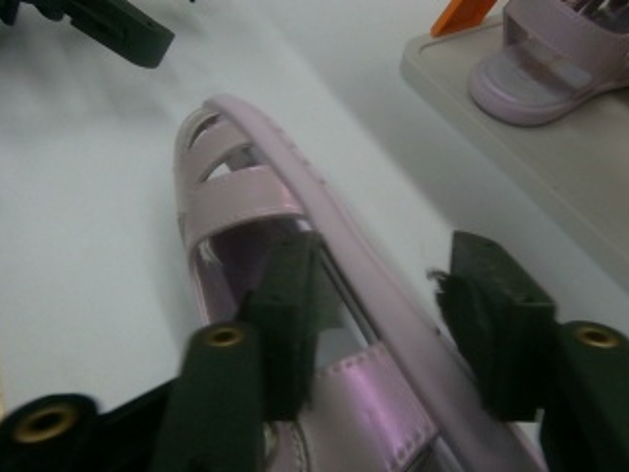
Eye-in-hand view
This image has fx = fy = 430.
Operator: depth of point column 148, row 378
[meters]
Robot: The distance from the camera to point column 148, row 378 is 0.155 m.
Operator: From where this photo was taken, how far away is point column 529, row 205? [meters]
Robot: The range from the camera to point column 529, row 205 is 0.206 m.
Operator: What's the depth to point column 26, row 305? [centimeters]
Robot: The distance from the camera to point column 26, row 305 is 16.9 cm.
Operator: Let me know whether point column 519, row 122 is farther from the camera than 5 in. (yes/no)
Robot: yes
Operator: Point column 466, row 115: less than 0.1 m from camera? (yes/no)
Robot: no
